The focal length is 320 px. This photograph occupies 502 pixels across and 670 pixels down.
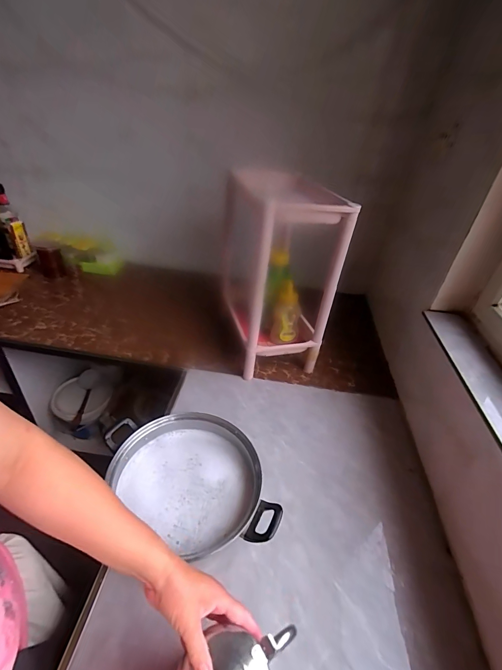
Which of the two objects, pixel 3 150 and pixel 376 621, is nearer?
pixel 376 621

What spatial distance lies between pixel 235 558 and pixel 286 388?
434 millimetres

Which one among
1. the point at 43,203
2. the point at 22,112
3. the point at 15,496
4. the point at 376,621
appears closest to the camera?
the point at 15,496

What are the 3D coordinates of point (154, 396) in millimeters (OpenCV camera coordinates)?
(-428, 274, 1419)

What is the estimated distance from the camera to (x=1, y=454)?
0.296 metres

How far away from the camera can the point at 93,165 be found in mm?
1202

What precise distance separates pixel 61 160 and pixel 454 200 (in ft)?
4.604

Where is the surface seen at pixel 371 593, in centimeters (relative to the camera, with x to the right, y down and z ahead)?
(19.7, 42.3, 52.0)

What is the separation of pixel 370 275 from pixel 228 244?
2.333ft

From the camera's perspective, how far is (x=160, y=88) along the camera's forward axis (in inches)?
37.49

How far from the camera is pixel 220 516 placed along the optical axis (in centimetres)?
56.4

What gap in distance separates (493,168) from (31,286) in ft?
5.148

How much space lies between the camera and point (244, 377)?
894 mm

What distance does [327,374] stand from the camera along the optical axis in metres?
0.942

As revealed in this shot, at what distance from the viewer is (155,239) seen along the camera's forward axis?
4.161ft

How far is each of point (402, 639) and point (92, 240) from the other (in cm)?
147.9

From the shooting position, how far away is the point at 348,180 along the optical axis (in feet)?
4.418

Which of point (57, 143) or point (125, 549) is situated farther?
point (57, 143)

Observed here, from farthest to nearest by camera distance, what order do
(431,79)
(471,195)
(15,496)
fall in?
(471,195) → (431,79) → (15,496)

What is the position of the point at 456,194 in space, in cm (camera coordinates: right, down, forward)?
(66.2, -45.1, 103.1)

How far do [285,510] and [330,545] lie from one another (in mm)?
96

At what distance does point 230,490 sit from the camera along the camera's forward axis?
601mm

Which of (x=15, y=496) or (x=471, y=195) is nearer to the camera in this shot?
(x=15, y=496)
